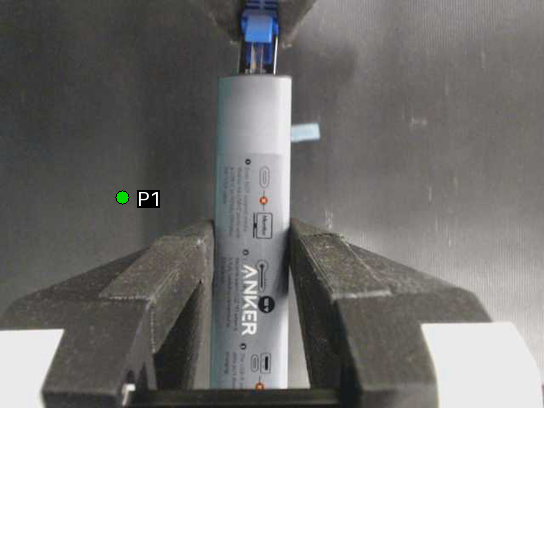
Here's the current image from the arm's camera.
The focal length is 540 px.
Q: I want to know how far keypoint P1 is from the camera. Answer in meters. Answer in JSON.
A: {"estimate_m": 0.226}
